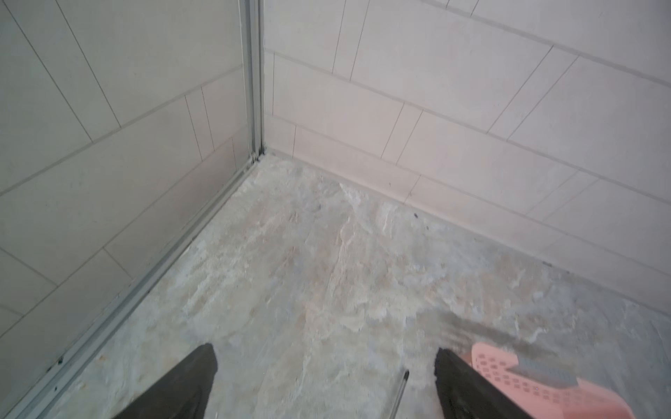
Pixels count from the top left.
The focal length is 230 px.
[INFO] point (535, 229) camera range: 0.528m.
[INFO] spatial distance point (437, 251) to point (338, 206): 0.218m.
[INFO] point (473, 243) or point (107, 94) farther away: Point (473, 243).
[INFO] point (226, 252) camera distance: 0.388m.
